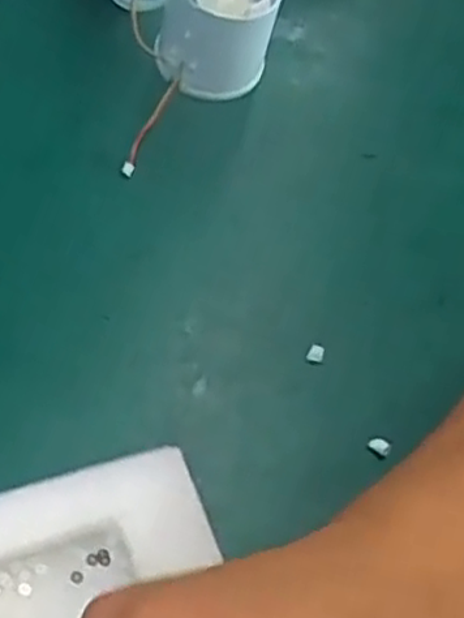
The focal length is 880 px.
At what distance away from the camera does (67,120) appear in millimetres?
418

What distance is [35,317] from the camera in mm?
359

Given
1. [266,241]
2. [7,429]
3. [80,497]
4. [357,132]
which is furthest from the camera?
[357,132]

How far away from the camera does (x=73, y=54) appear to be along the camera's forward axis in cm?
43.5

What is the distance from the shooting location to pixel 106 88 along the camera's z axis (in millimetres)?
431

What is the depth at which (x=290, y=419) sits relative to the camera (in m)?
0.347

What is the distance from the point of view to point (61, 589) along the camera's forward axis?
0.287 meters

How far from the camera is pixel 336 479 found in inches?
13.30

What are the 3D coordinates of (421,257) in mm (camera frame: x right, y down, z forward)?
(86, -24, 408)

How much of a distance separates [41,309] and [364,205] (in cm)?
15.8

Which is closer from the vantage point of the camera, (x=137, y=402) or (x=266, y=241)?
(x=137, y=402)

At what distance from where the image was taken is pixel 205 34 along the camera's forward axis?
39.7cm

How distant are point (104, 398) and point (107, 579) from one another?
76mm

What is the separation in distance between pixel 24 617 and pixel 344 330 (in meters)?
0.171

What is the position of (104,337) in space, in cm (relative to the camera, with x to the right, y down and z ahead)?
(-5.2, 1.1, 35.8)

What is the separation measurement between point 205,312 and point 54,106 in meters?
0.135

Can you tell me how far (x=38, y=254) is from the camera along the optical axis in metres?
0.373

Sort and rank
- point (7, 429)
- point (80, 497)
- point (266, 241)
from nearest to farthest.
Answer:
point (80, 497) < point (7, 429) < point (266, 241)

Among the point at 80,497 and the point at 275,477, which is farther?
the point at 275,477

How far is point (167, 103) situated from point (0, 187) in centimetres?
9.1

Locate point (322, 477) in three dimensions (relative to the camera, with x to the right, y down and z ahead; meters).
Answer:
(0.034, 0.064, 0.337)

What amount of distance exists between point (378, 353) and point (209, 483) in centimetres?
9.0

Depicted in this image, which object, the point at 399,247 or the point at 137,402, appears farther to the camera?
the point at 399,247
